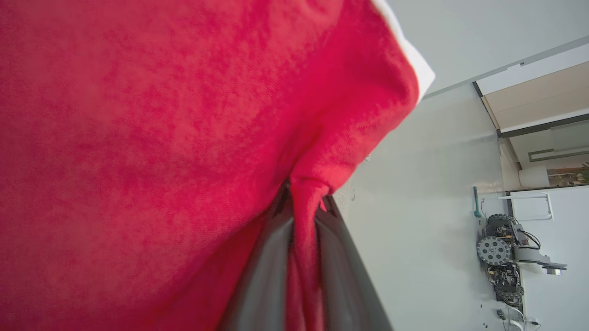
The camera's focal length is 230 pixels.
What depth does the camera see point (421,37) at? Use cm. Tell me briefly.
The distance from the camera to point (421,37) is 56.4 centimeters.
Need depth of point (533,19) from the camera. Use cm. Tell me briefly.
Measured from the camera, point (533,19) is 46.2 centimeters away.
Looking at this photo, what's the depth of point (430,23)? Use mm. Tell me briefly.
The camera is separated from point (430,23) by 526 millimeters.
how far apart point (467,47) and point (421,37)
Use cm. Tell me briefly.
Point (421,37) lies at a distance from point (467,47) of about 12.0 centimeters.
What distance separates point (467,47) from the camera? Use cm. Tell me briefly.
The estimated depth of point (467,47) from the camera is 55.9 centimeters.
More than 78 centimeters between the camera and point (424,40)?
no
